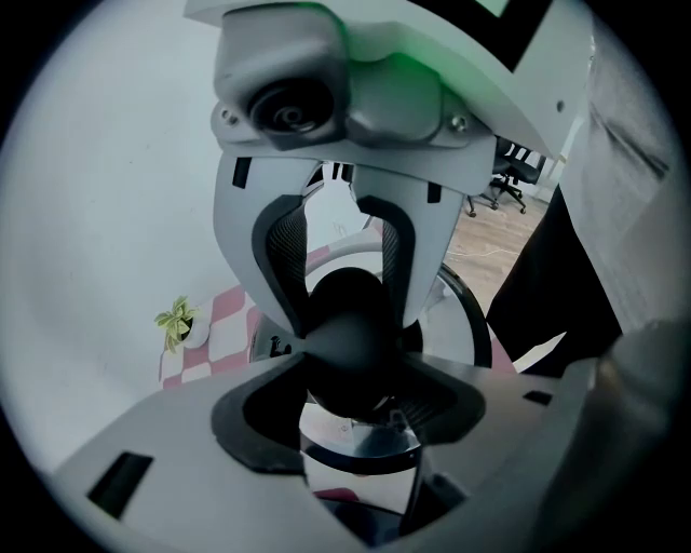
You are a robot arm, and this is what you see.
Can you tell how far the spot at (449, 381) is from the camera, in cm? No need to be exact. ~4 centimetres
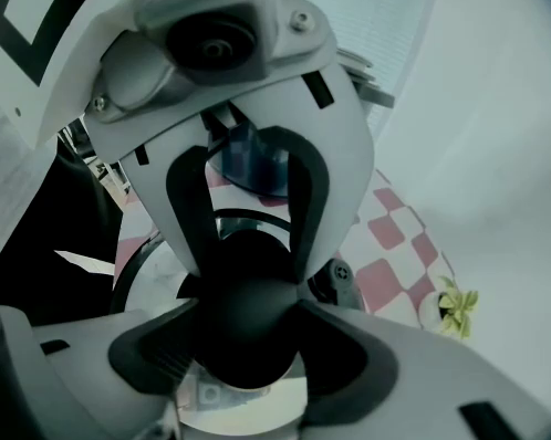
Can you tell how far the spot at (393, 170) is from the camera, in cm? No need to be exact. ~55 centimetres
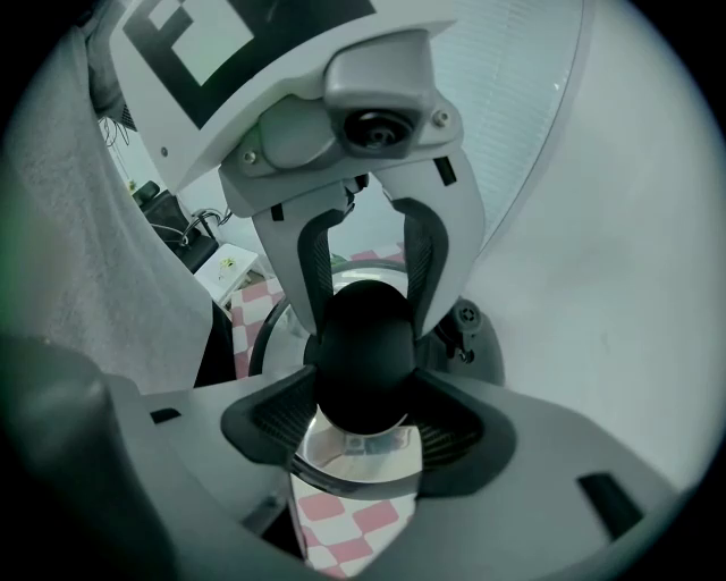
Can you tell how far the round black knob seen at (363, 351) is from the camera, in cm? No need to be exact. ~8 centimetres
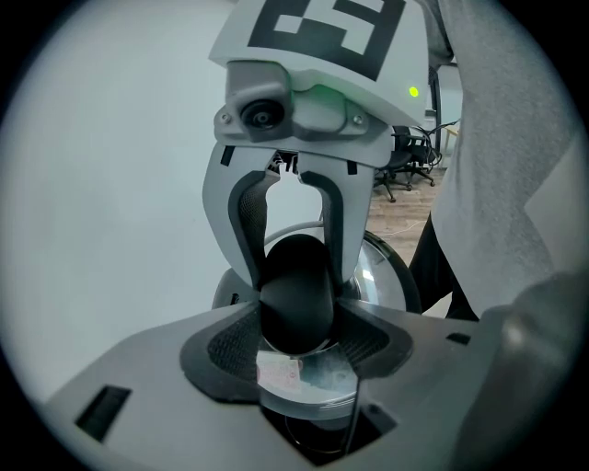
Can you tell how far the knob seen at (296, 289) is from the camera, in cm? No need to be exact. ~8 centimetres
